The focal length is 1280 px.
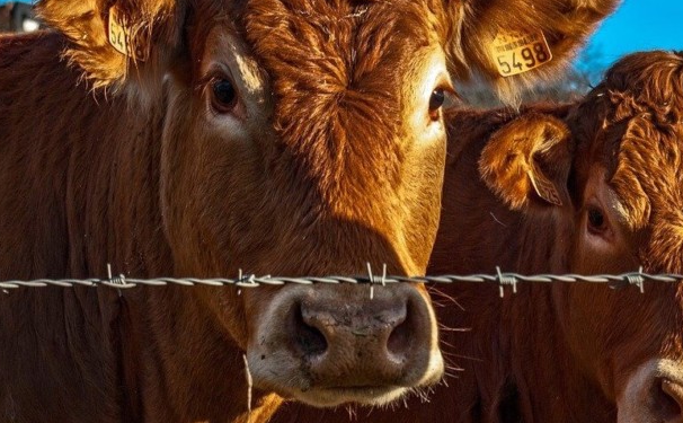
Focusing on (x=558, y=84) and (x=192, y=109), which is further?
(x=558, y=84)

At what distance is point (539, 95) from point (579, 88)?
4.85m

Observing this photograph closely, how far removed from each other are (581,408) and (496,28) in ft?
6.06

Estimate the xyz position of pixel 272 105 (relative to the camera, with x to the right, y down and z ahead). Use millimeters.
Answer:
(-210, -322, 3913)

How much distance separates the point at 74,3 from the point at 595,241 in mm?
2395

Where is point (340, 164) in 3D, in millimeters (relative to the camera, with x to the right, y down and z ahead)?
(-1, -139, 3774)

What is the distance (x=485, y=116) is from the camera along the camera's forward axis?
21.3 ft

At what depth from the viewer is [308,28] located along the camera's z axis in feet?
13.0

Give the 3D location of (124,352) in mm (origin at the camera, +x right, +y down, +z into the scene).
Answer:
(-746, 485, 4478)

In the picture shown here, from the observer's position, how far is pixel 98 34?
4204mm

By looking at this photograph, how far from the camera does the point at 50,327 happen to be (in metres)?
4.34

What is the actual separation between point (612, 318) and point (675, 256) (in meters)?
0.40

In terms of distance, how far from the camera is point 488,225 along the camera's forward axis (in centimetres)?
623

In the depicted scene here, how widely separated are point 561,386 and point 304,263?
241 cm

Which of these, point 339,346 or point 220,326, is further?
point 220,326

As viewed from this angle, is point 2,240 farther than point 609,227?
No

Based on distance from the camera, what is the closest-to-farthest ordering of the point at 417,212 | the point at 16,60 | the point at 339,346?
the point at 339,346
the point at 417,212
the point at 16,60

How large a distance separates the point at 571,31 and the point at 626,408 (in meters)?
1.47

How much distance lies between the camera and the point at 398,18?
407 cm

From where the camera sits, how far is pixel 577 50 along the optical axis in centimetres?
503

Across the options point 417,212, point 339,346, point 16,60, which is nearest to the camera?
point 339,346

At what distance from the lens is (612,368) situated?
516cm

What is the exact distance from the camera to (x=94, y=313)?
4450 millimetres
